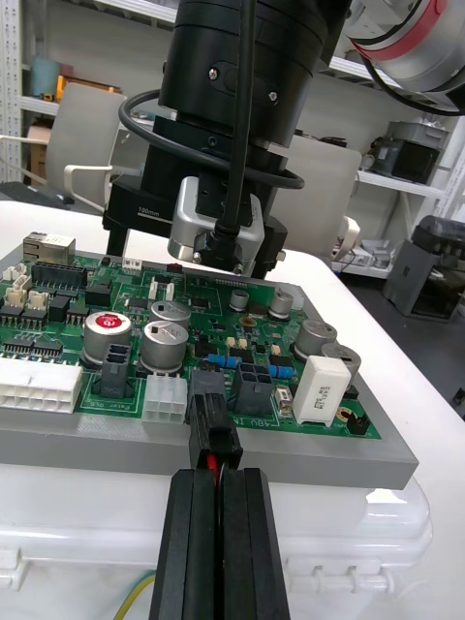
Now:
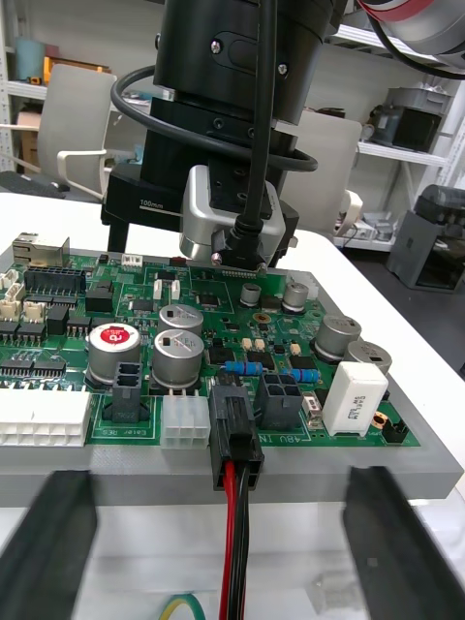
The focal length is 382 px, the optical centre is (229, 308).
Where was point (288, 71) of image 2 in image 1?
[278, 98]
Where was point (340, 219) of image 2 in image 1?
[338, 244]
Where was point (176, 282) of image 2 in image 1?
[171, 285]
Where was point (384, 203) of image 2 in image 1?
[382, 232]
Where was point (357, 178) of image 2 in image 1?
[357, 206]
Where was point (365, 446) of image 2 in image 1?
[329, 434]
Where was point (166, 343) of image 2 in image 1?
[154, 331]
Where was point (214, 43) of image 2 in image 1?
[212, 70]
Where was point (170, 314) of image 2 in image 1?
[160, 308]
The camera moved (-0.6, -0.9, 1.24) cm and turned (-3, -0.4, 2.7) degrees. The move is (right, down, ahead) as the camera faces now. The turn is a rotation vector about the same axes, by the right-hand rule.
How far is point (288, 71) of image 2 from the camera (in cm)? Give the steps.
Same point in image 1: (278, 98)
Lens distortion: small
With the camera's turn undone = (278, 98) rotated by (3, 0.4, -2.7) degrees = (272, 69)
Disparity in x = 272 - 288 = -16 px
Pixels from centre = 272 - 229 = 43 px
Depth = (focal length × move right - pixels from centre × move ahead) / disparity = (382 × (-0.6) - 43 × 1.24) / (-16) = (-229.2 - 53.32) / (-16) = -282.52 / (-16) = 17.7 cm
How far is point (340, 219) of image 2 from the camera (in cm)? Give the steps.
Same point in image 1: (338, 244)
Lens distortion: small
With the camera's turn undone = (338, 244) rotated by (3, 0.4, -2.7) degrees = (338, 218)
Disparity in x = 338 - 340 = -2 px, too small to triangulate
Depth ≈ 172.8 cm
